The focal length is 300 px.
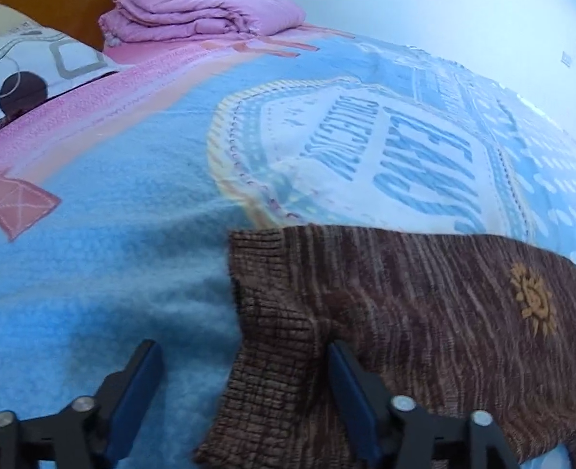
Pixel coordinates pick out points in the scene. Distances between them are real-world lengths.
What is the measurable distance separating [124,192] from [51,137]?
0.518 ft

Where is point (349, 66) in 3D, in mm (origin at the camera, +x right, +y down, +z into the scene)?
(108, -272, 420)

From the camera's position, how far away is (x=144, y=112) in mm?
245

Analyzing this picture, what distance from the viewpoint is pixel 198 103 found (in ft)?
0.864

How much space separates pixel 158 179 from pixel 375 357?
157 millimetres

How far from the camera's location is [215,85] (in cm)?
30.2

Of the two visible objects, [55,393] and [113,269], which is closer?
[55,393]

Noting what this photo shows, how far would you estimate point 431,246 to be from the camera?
0.156 m

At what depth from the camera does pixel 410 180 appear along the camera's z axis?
0.681 ft

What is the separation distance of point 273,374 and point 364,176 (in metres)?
0.151

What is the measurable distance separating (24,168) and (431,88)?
572mm

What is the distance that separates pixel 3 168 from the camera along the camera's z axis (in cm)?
17.5

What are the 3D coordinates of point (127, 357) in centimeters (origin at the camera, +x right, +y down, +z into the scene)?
(-6.1, 4.7, 9.5)

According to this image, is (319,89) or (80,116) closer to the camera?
(80,116)

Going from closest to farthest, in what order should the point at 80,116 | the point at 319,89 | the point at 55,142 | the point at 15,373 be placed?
1. the point at 15,373
2. the point at 55,142
3. the point at 80,116
4. the point at 319,89

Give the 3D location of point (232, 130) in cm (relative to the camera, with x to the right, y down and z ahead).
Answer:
(-4.2, -8.6, 22.8)

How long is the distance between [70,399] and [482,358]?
0.582 feet

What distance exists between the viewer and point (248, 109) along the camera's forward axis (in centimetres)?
26.0

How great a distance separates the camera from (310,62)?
0.410 meters

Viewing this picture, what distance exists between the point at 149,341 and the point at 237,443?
0.160ft

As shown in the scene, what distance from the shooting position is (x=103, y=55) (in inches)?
13.81

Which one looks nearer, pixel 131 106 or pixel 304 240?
pixel 304 240

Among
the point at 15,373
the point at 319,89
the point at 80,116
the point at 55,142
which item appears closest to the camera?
the point at 15,373
